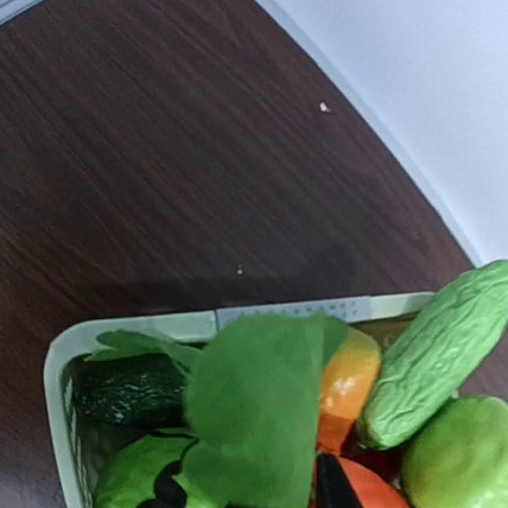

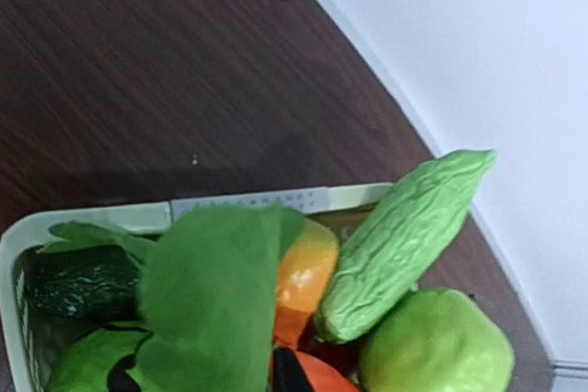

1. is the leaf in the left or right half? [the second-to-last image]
Left.
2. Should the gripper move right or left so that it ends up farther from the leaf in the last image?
Right.
